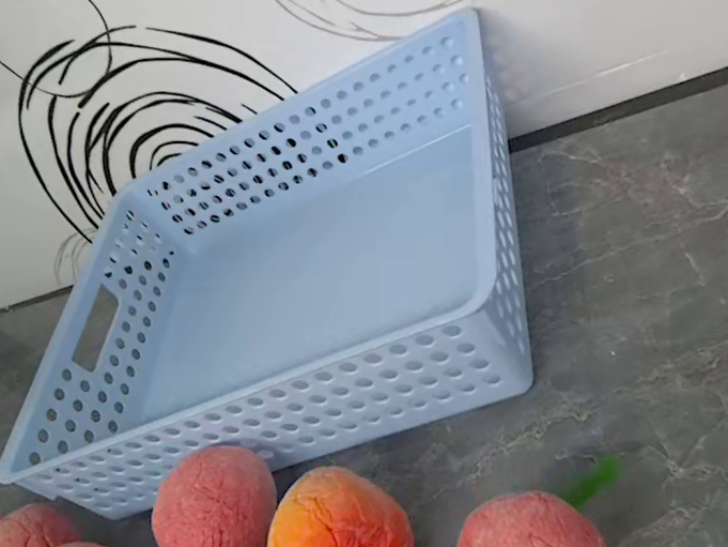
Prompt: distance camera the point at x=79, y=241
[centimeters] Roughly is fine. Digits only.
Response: 77

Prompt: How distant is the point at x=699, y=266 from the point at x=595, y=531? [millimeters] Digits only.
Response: 149

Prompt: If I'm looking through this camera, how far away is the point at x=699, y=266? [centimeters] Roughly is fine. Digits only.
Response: 36

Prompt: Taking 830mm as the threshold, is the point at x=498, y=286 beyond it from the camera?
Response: no

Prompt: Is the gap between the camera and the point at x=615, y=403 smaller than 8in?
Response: no

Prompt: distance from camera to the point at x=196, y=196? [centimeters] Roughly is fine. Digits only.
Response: 62

